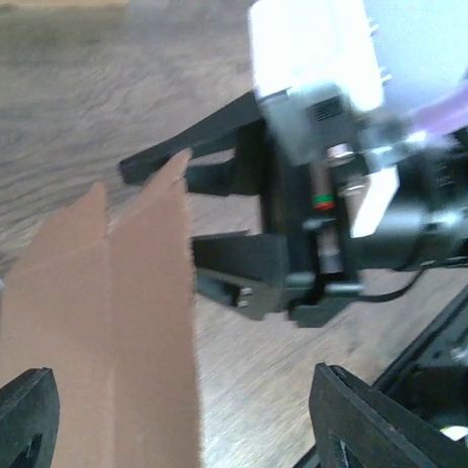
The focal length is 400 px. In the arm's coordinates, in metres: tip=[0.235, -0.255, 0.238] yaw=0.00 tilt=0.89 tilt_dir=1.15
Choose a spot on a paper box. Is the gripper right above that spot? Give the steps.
Paper box: pixel (96, 302)
Going straight down, the gripper lands at: (43, 391)
Error right in the image ≈ -0.004 m
Error up in the image ≈ 0.036 m
Image right, in the arm's axes = (cos(yaw), sin(yaw)) = (cos(0.00), sin(0.00)) = (1.000, 0.000)
Image up, in the arm's axes = (-sin(yaw), cos(yaw)) = (0.000, 1.000)
Move = error right × image right + error up × image up = -0.004 × (1.000, 0.000) + 0.036 × (0.000, 1.000) = (-0.004, 0.036) m
Target = tip + move = (0.235, -0.255) + (-0.004, 0.036) = (0.231, -0.219) m
Length of the move = √((-0.004)² + 0.036²) = 0.036 m
Lined up (within 0.02 m)? 0.036 ≥ 0.02, so no
